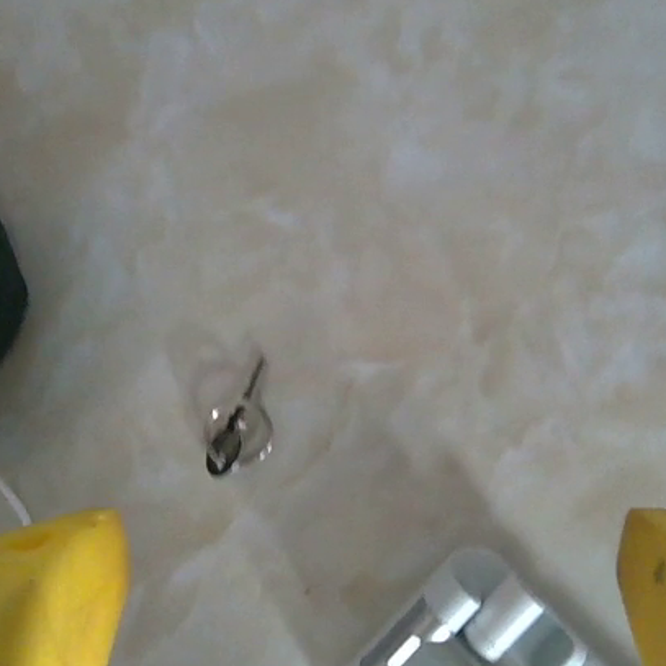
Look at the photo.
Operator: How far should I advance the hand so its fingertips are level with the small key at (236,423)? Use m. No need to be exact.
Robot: 0.10 meters
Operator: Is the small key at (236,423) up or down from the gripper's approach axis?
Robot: down
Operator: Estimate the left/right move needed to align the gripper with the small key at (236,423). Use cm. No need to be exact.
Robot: left: 4 centimeters
